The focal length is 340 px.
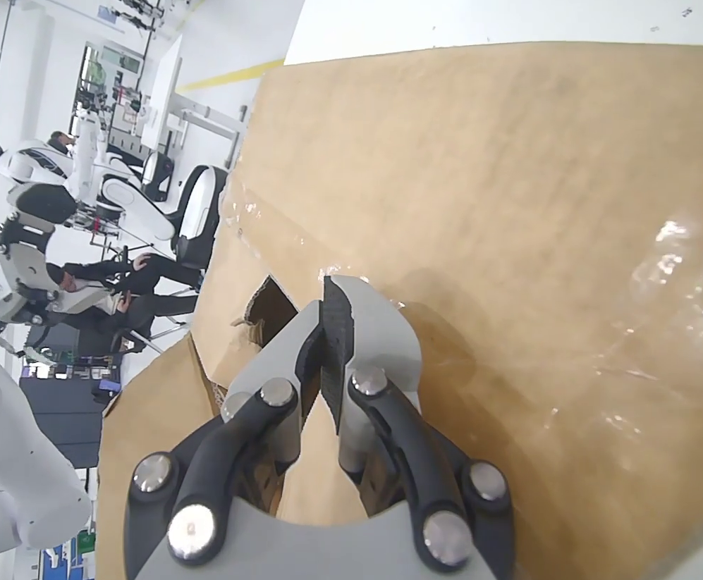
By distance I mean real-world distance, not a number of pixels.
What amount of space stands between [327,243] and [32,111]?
7622mm

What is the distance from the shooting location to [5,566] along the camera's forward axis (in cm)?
310.2

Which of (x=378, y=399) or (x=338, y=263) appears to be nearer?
(x=378, y=399)

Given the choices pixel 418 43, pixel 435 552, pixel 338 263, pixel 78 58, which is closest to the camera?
pixel 435 552

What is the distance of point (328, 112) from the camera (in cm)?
18.0

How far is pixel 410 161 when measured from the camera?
139mm

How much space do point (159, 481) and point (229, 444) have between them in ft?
0.05

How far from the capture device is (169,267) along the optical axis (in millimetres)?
2111

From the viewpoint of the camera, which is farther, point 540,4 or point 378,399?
point 540,4

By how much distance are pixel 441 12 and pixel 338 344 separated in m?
0.39

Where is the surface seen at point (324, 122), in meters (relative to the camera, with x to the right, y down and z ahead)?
(-0.016, -0.089, 0.181)

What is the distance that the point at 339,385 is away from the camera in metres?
0.10

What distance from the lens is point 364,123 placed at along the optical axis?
0.521 ft

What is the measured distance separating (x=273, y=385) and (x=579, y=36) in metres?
0.31

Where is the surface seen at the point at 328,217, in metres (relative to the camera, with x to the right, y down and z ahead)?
(-0.013, -0.036, 0.168)

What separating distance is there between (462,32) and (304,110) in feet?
0.73

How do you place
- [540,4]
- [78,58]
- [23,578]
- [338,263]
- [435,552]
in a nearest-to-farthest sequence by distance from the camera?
[435,552], [338,263], [540,4], [23,578], [78,58]

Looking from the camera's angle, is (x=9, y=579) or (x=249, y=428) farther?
(x=9, y=579)

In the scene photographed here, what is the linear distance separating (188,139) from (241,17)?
154.2cm

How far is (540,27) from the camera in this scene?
0.842 feet

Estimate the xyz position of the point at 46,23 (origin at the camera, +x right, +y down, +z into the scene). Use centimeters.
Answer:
(-471.9, -417.0, 460.0)

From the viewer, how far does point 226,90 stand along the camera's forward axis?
2.93m

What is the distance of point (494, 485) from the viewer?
68 mm
